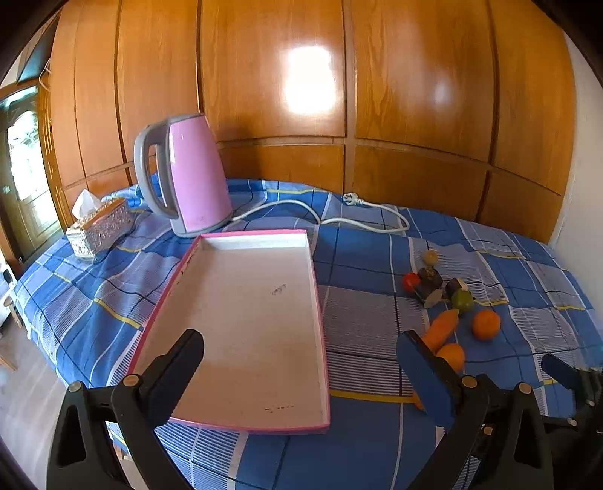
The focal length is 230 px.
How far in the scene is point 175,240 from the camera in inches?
16.81

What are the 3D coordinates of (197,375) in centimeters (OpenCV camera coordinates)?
(-10.2, 11.2, 19.5)

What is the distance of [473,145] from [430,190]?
6.99 inches

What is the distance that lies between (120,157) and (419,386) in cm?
98.2

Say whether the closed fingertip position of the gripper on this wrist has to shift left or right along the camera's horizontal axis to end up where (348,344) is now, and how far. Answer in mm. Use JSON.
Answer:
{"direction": "right", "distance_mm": 53}

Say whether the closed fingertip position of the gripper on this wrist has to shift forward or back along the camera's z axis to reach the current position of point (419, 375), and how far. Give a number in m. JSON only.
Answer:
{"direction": "back", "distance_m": 0.051}

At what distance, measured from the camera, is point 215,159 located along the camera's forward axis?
400mm

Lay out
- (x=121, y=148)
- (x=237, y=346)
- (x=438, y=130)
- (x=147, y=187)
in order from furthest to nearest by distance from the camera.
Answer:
(x=121, y=148) → (x=438, y=130) → (x=147, y=187) → (x=237, y=346)

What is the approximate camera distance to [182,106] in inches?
18.83

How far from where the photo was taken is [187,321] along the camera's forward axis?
0.827 ft

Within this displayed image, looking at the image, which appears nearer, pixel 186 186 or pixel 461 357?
pixel 461 357

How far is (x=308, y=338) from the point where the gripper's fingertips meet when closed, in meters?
0.118

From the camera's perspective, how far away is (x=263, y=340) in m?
0.236

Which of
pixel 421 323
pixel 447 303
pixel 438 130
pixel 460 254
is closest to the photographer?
pixel 421 323

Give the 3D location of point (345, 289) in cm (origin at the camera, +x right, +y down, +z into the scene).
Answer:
(6.1, 3.6, 30.9)

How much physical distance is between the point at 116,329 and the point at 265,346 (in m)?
0.213

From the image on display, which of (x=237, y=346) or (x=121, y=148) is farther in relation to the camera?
(x=121, y=148)

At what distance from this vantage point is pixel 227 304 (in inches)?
11.01

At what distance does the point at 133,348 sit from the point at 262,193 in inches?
18.49

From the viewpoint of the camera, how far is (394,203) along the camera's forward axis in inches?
21.29

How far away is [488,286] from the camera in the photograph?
11.60 inches

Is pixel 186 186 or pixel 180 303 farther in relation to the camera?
pixel 186 186

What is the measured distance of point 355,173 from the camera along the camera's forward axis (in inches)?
20.59

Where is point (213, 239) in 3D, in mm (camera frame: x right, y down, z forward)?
(-147, -40, 376)

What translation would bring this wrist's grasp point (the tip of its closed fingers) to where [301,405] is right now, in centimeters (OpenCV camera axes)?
(0.2, 9.0, 4.5)

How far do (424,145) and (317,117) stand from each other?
0.857 ft

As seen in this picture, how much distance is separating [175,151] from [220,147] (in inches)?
9.48
